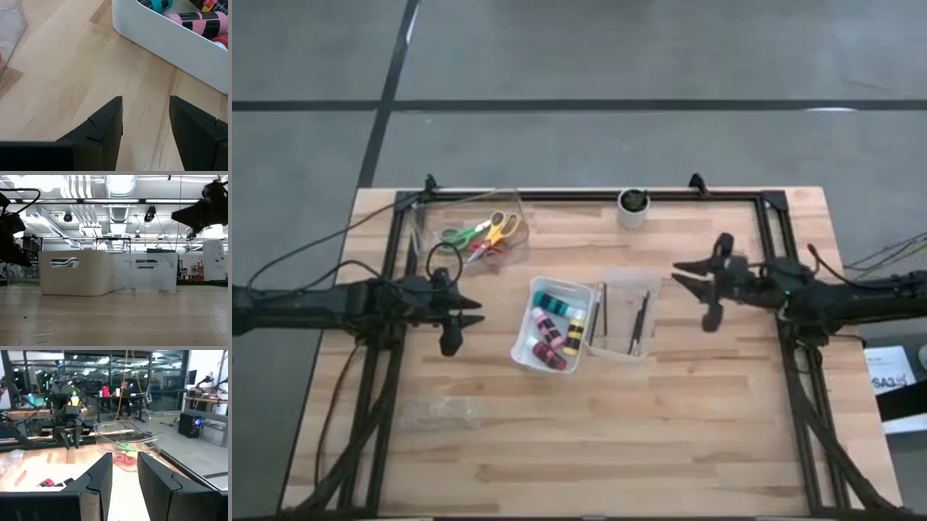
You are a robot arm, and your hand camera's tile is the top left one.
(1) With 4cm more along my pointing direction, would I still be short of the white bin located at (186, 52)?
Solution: Yes.
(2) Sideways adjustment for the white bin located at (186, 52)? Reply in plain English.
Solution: For the fingers to line up with the white bin located at (186, 52), the hand should shift 4.4cm right.
